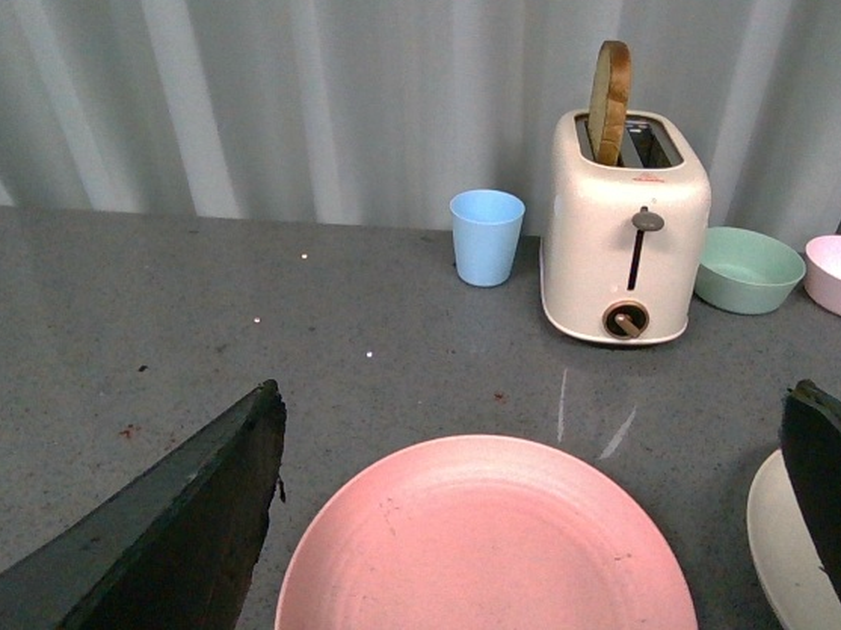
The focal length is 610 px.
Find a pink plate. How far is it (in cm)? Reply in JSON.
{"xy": [462, 532], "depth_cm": 39.3}
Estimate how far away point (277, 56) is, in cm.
65.0
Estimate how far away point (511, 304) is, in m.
0.61
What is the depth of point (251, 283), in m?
0.62
